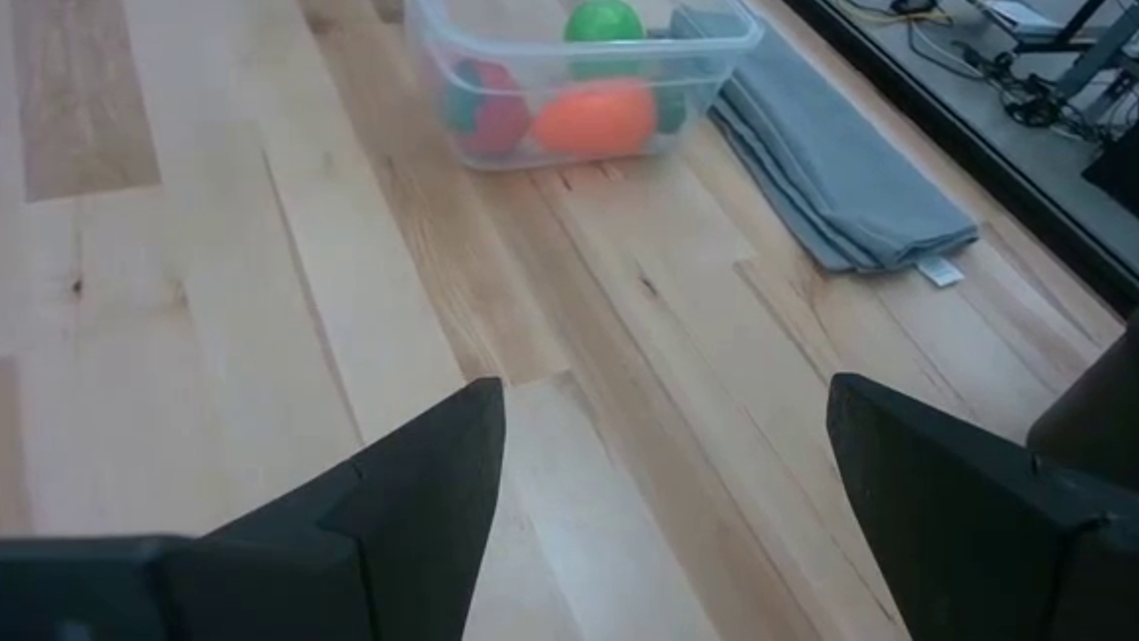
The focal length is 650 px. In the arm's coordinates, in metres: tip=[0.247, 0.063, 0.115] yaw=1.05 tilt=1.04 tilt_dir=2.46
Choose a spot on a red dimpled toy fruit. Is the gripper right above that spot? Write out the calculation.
Red dimpled toy fruit: at (483, 107)
Spot straight below the gripper: (524, 588)
Error right in the image ≈ -0.043 m
Error up in the image ≈ 0.196 m
Image right, in the arm's axes = (cos(yaw), sin(yaw)) = (cos(1.05), sin(1.05)) = (0.498, 0.867)
Image up, in the arm's axes = (-sin(yaw), cos(yaw)) = (-0.867, 0.498)
Move = error right * image right + error up * image up = -0.043 * (0.498, 0.867) + 0.196 * (-0.867, 0.498) = (-0.191, 0.060) m
Goal = tip + move = (0.247, 0.063) + (-0.191, 0.060) = (0.056, 0.123) m
Distance to move = sqrt((-0.191)^2 + 0.060^2) = 0.200 m
Lined up (within 0.02 m)? 0.200 >= 0.02, so no
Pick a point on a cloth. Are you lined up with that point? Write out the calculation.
Cloth: at (867, 214)
Spot straight below the gripper: (524, 588)
Error right in the image ≈ 0.184 m
Error up in the image ≈ 0.215 m
Image right, in the arm's axes = (cos(yaw), sin(yaw)) = (cos(1.05), sin(1.05)) = (0.498, 0.867)
Image up, in the arm's axes = (-sin(yaw), cos(yaw)) = (-0.867, 0.498)
Move = error right * image right + error up * image up = 0.184 * (0.498, 0.867) + 0.215 * (-0.867, 0.498) = (-0.095, 0.267) m
Goal = tip + move = (0.247, 0.063) + (-0.095, 0.267) = (0.152, 0.330) m
Distance to move = sqrt((-0.095)^2 + 0.267^2) = 0.283 m
Lined up (within 0.02 m)? 0.283 >= 0.02, so no
